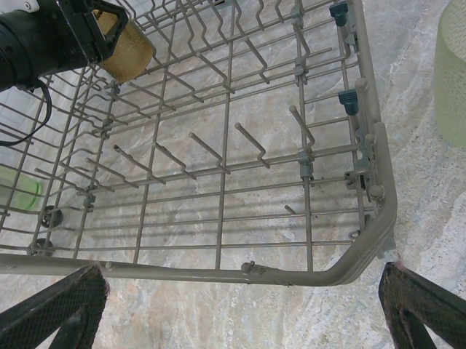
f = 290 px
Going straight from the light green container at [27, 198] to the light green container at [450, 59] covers 606 mm.
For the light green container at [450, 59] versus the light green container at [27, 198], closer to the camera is the light green container at [450, 59].
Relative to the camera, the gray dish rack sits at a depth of 343 mm.
